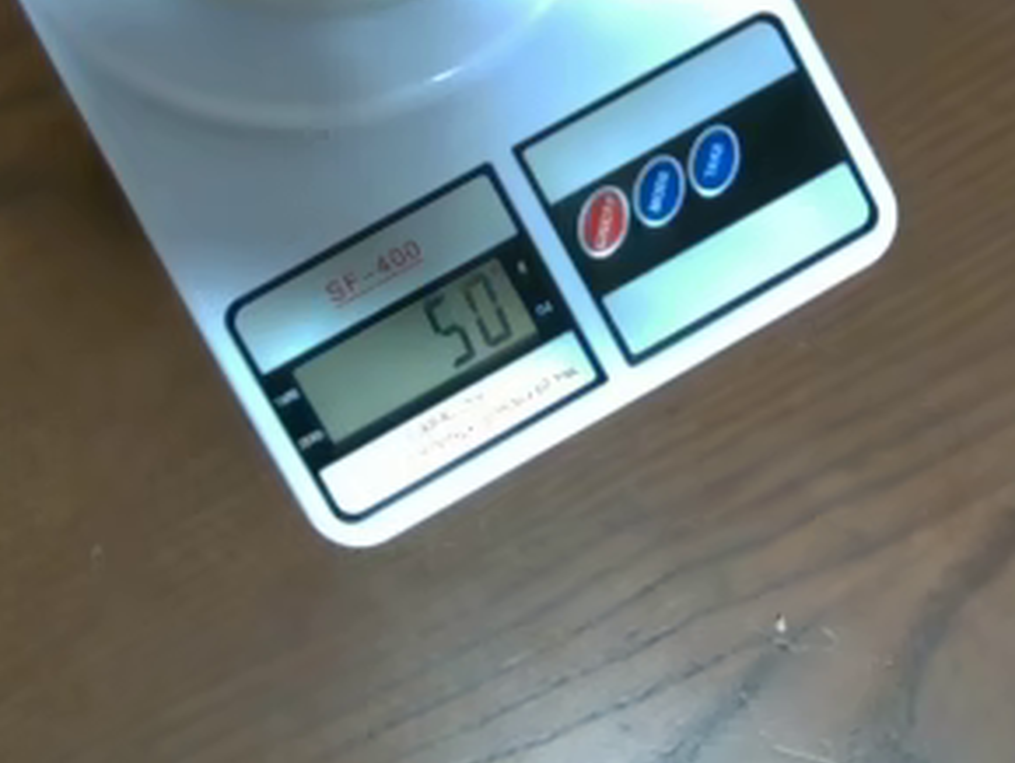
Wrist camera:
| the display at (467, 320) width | 2 centimetres. |
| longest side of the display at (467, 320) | 5 centimetres. |
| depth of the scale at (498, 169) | 25 centimetres. |
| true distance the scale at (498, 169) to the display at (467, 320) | 3 centimetres. |
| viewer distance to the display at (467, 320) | 25 centimetres. |
